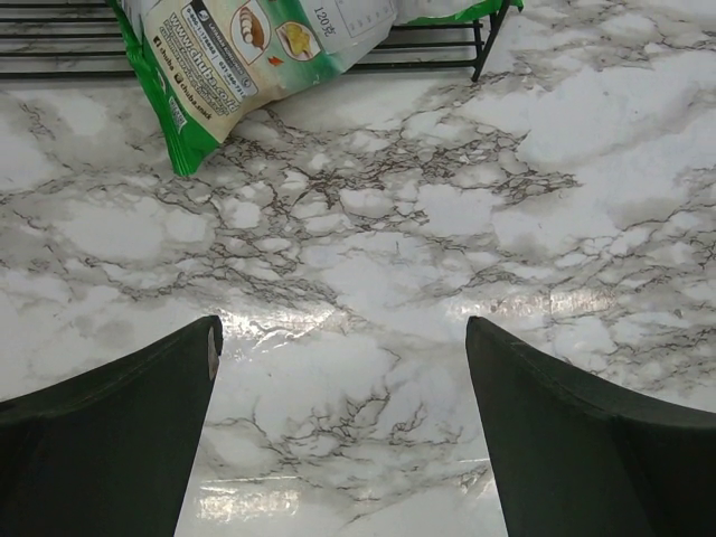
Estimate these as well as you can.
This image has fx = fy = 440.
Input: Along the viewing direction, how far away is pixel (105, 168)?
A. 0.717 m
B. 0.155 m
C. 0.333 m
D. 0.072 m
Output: C
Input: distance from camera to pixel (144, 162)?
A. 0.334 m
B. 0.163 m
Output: A
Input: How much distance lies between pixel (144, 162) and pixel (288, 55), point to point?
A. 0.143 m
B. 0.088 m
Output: A
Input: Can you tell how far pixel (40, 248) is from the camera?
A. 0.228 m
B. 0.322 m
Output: B
